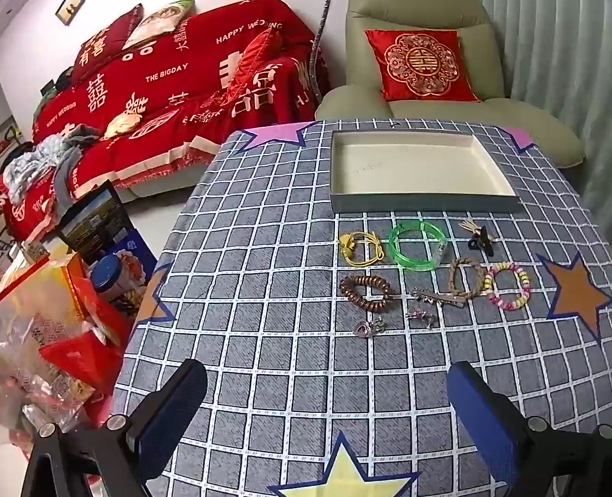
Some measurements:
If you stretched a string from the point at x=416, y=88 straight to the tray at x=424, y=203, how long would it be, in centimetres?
94.8 cm.
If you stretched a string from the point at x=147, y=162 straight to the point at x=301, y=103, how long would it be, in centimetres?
79.1 cm.
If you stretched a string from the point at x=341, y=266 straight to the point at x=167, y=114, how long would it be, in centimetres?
146.1 cm.
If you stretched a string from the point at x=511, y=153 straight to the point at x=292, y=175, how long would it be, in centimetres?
47.2 cm.
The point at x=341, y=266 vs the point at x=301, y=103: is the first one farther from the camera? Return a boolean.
False
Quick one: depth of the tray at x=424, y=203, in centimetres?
37.9 cm.
